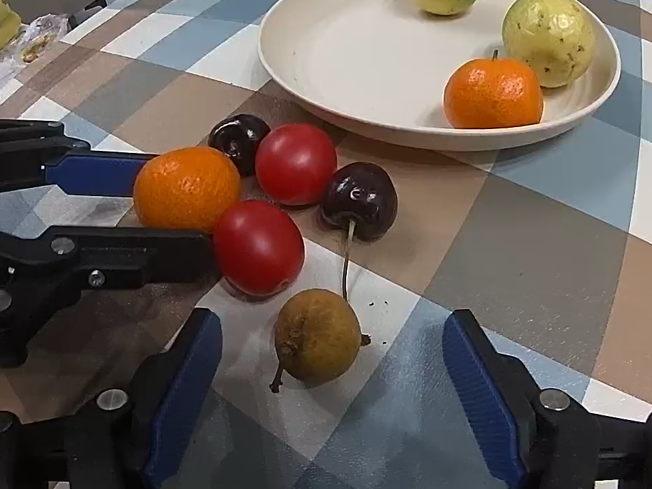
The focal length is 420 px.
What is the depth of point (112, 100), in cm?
24.5
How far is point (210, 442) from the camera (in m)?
0.114
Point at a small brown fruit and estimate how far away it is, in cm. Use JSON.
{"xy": [316, 334], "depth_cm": 11.0}
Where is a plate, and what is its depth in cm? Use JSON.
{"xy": [369, 63], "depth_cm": 22.0}
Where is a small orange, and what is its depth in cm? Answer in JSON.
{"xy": [187, 186], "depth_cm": 13.6}
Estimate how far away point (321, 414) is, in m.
0.117
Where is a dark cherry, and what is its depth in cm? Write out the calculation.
Location: (362, 192)
Edges: (328, 183), (396, 215)
Apparent size = √((396 - 328)² + (215 - 183)²) = 75 px
Physical size ≈ 2.6 cm
Depth = focal length · physical size / apparent size = 420 · 2.6 / 75 = 14.6 cm
